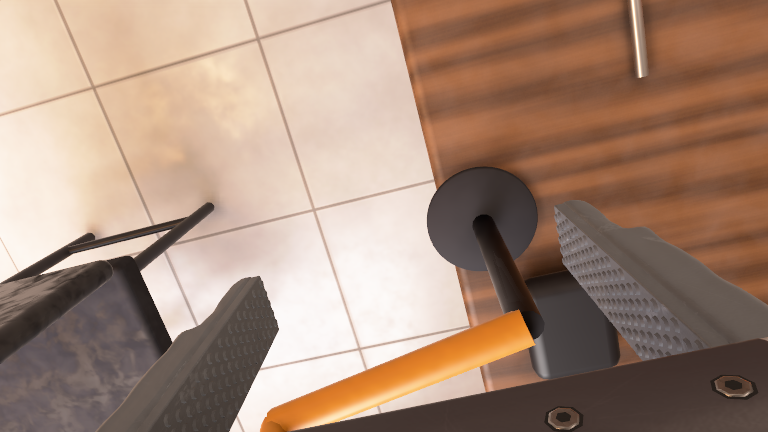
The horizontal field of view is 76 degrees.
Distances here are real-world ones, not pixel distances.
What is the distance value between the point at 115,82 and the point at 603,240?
137.9 cm

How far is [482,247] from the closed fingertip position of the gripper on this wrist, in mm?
286

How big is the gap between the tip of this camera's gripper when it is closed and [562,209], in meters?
0.058

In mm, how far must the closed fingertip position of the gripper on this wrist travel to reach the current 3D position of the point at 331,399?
205

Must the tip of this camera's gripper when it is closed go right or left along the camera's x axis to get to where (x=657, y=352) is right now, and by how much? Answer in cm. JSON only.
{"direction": "right", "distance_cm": 5.0}

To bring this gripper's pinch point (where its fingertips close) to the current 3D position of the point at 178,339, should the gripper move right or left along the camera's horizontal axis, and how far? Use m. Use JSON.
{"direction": "left", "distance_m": 0.071}

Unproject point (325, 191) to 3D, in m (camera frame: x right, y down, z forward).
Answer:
(-0.156, -0.065, 1.314)

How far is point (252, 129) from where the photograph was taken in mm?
1269

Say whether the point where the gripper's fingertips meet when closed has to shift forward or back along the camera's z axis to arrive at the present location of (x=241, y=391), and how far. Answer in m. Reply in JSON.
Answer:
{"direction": "back", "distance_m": 0.035}

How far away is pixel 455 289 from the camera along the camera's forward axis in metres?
1.389

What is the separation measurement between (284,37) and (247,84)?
0.150 m

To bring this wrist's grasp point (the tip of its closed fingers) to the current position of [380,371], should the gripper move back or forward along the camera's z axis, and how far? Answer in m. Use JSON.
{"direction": "forward", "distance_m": 0.163}

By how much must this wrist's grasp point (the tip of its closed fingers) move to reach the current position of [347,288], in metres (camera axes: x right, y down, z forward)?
(-0.114, 0.186, 1.219)

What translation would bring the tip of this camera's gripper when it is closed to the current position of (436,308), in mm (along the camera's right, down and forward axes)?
(141, 245, 1227)

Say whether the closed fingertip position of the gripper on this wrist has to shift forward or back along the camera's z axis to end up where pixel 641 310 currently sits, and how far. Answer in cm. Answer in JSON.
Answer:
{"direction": "back", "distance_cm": 7.2}

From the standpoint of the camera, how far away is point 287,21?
1182 millimetres

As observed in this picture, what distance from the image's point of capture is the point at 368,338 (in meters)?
1.453

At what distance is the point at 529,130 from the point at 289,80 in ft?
2.792

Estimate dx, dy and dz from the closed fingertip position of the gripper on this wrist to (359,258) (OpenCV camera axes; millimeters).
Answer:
(-78, 98, 1188)

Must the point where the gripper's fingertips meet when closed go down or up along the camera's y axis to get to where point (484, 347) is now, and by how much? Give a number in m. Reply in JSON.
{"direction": "down", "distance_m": 0.067}
